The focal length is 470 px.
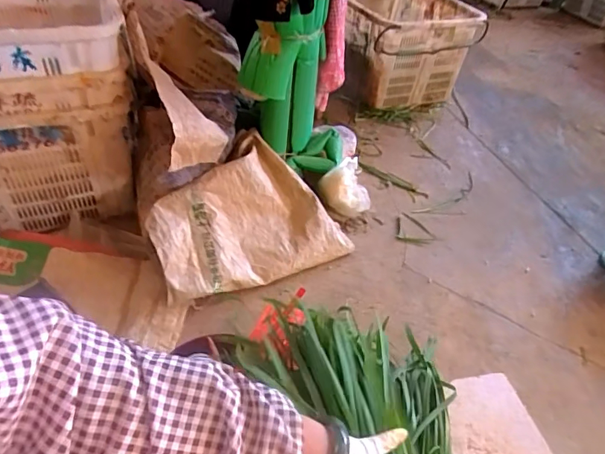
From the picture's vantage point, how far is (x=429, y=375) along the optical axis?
633 mm

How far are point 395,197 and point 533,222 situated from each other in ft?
1.492

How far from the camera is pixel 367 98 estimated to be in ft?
6.618

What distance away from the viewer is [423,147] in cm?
185.9

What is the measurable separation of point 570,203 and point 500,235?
375mm

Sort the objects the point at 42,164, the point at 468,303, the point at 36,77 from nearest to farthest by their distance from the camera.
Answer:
1. the point at 36,77
2. the point at 42,164
3. the point at 468,303

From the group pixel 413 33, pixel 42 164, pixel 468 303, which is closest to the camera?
pixel 42 164

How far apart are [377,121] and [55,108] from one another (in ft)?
4.312

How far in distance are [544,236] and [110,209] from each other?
4.282 ft

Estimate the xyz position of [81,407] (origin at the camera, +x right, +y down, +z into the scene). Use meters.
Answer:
(-0.147, 0.119, 0.310)

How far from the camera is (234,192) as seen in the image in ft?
3.823

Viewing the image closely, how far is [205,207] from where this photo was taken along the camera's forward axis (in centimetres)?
112.3

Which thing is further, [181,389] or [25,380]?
[181,389]

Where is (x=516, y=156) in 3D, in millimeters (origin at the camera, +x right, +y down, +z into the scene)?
(860, -285, 1877)

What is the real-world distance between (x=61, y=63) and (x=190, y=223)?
16.47 inches

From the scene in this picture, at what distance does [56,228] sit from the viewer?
1165mm

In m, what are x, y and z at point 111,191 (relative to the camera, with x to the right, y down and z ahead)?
(-0.485, -0.090, 1.185)

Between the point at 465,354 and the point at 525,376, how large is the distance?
0.137 metres

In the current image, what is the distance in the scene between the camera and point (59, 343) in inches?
12.22

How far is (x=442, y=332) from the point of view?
1126 millimetres

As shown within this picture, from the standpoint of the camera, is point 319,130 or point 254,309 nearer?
point 254,309

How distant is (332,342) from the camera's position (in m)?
0.605

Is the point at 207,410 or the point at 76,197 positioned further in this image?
the point at 76,197
